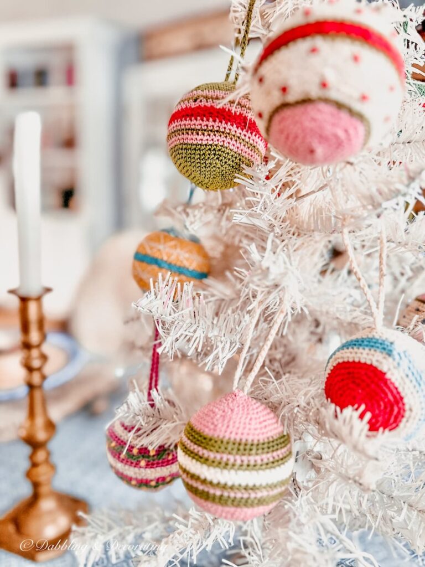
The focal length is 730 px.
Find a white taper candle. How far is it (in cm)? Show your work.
Pixel: (28, 200)
Endpoints: (26, 113), (30, 295)
Size in the image = sqrt((30 - 26)^2 + (295 - 113)^2) = 182 px
Real size: about 18.0 cm
Distance = focal length * real size / size in the image = 730 * 18.0 / 182 = 72.2 cm
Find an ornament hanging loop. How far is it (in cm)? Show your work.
Pixel: (363, 282)
Endpoints: (346, 227), (381, 328)
Size in the image = sqrt((381 - 346)^2 + (328 - 227)^2) = 107 px
Real size: about 7.8 cm
Distance = focal length * real size / size in the image = 730 * 7.8 / 107 = 53.2 cm
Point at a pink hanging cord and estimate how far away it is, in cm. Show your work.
Pixel: (154, 367)
Endpoints: (151, 405), (154, 322)
Size in the image = sqrt((154 - 151)^2 + (405 - 322)^2) = 83 px
Real size: about 7.6 cm
Distance = focal length * real size / size in the image = 730 * 7.6 / 83 = 66.8 cm
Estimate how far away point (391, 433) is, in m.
0.51
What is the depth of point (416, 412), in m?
0.51
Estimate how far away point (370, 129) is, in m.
0.48
